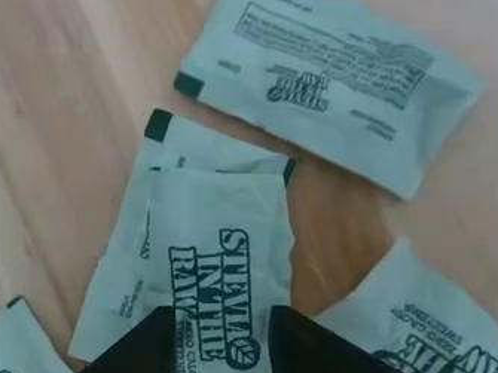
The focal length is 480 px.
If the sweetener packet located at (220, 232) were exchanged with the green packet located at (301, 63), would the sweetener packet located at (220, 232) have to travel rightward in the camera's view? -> yes
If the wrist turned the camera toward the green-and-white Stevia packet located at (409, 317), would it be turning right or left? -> right
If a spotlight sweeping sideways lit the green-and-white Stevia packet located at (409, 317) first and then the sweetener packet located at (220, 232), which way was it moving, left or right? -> left
